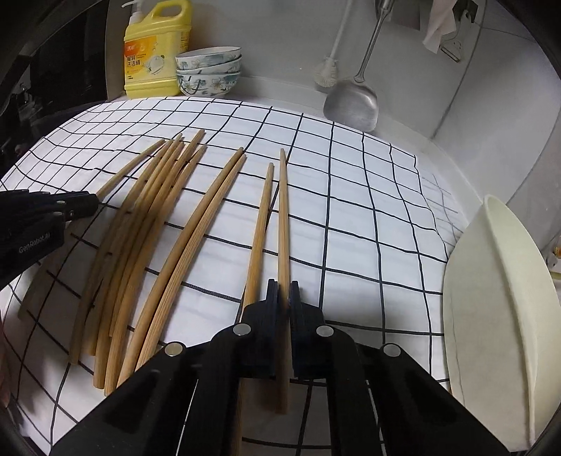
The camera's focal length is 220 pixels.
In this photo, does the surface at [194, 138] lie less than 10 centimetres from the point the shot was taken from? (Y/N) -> N
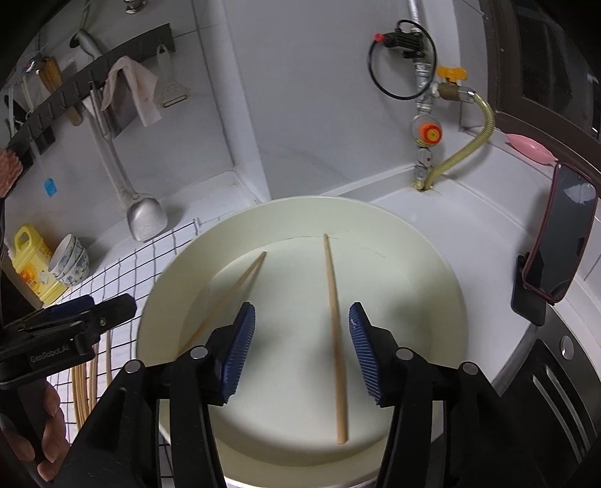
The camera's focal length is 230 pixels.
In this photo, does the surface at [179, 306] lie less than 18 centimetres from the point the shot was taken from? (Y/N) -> N
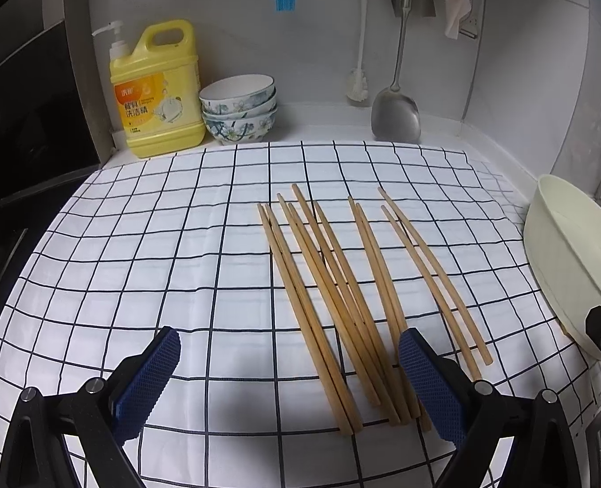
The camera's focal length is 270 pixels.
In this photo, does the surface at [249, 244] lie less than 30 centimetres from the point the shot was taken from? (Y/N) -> Y
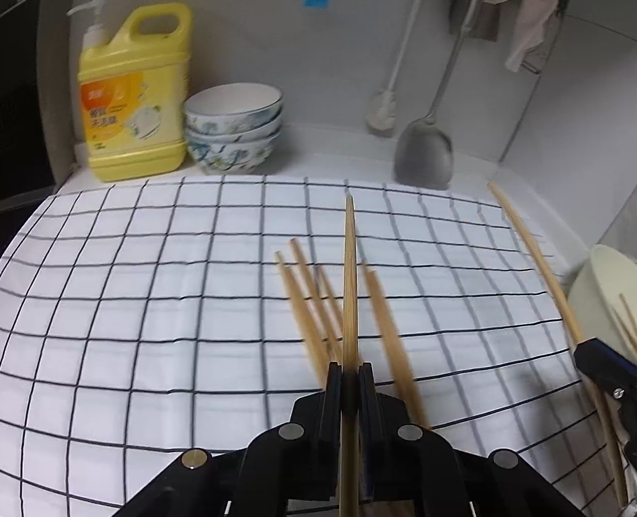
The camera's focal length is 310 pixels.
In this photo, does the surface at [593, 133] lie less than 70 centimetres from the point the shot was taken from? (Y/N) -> Y
